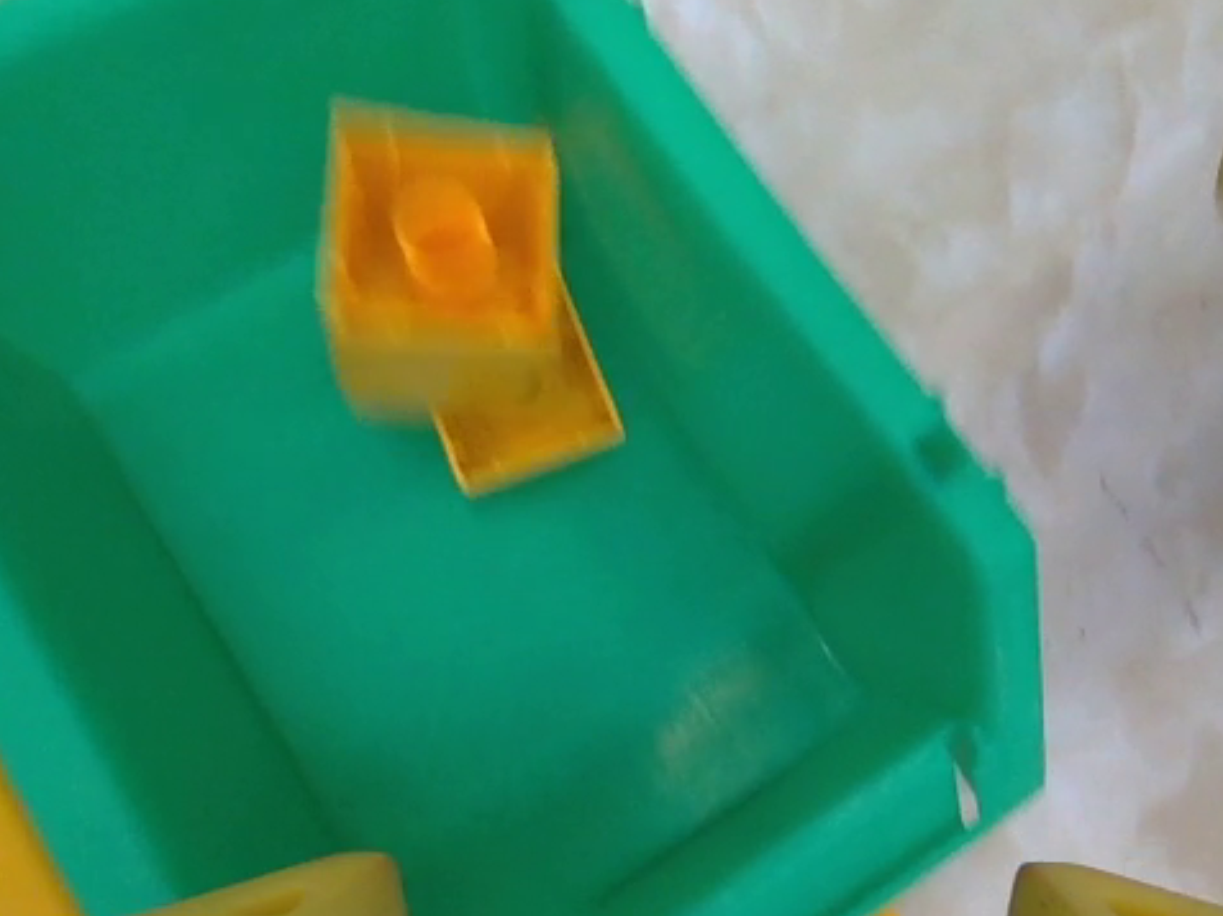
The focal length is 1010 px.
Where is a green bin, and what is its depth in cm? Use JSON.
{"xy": [921, 558], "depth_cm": 14.7}
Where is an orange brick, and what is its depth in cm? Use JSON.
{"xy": [439, 265], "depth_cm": 16.7}
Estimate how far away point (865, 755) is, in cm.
17.2
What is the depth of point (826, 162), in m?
0.230
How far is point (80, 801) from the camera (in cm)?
12.3
